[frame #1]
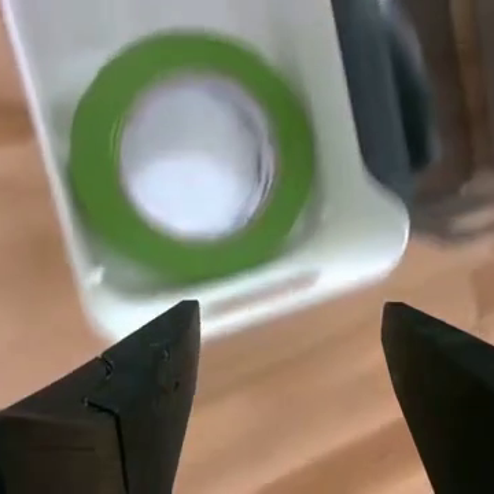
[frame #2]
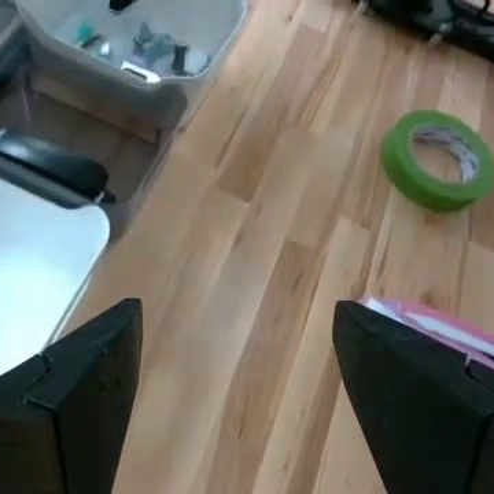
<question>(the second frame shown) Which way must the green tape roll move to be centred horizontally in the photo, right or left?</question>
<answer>Left</answer>
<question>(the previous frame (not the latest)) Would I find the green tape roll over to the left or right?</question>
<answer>Left</answer>
